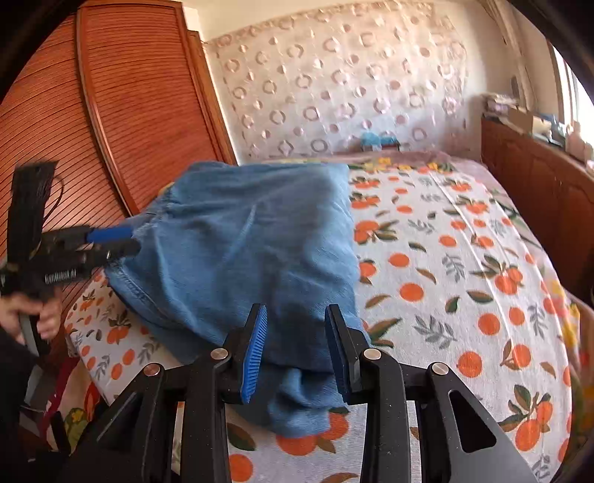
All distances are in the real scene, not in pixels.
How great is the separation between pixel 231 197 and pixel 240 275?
13.9cm

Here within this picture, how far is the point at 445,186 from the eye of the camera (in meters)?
0.30

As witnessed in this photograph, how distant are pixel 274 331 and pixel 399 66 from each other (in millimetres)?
2128

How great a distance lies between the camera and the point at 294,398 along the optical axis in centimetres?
11.1

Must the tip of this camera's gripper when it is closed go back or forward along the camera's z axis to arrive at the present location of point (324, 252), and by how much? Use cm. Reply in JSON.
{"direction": "forward", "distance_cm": 5.0}

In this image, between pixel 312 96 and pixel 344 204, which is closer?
pixel 344 204

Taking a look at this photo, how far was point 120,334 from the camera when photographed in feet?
0.66

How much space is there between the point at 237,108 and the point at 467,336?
7.910 ft

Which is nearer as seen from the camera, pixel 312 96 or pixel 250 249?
pixel 250 249

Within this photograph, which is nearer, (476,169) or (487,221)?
(487,221)

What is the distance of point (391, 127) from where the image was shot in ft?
5.50

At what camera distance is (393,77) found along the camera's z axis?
1.37 meters

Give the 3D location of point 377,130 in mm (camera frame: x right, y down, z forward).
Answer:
(710, -1069, 1736)

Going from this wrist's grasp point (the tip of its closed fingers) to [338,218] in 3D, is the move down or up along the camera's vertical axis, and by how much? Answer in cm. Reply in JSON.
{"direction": "up", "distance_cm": 6.8}

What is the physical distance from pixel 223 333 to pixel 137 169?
971 mm

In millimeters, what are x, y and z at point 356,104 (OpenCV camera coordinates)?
(516, -1270, 1638)

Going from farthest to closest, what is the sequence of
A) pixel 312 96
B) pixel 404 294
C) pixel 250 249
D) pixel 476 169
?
pixel 312 96 → pixel 476 169 → pixel 250 249 → pixel 404 294

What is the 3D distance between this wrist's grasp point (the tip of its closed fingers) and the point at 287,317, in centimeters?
2.3

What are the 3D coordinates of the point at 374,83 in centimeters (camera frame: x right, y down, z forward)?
(64.8, -140.9, 146.9)

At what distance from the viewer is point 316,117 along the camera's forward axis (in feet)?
5.95

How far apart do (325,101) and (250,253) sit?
2.00m

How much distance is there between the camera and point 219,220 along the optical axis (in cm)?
25.6

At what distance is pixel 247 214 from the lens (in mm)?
253

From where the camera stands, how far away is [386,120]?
64.91 inches

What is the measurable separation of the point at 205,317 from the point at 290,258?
8.4 centimetres

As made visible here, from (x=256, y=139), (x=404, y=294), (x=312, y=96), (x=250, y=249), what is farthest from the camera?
(x=256, y=139)

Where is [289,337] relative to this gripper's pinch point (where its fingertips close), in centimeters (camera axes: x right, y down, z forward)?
(-0.6, 1.8, 1.2)
